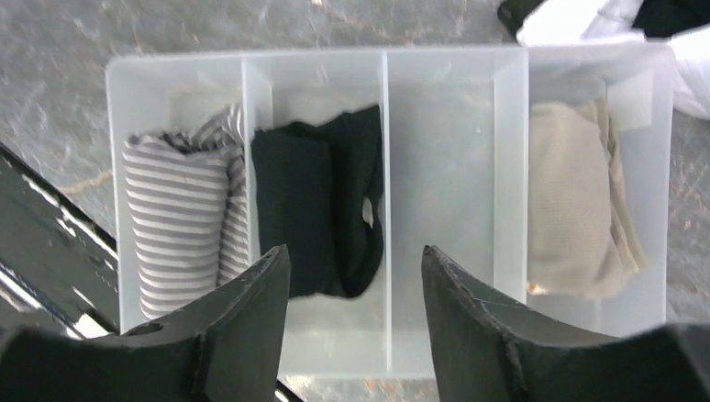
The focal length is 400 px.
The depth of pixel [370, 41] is 25.5 cm.
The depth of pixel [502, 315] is 8.2 cm.
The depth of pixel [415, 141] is 25.7 cm.
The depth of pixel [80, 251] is 27.1 cm.
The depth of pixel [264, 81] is 23.8 cm.
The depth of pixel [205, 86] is 25.8 cm.
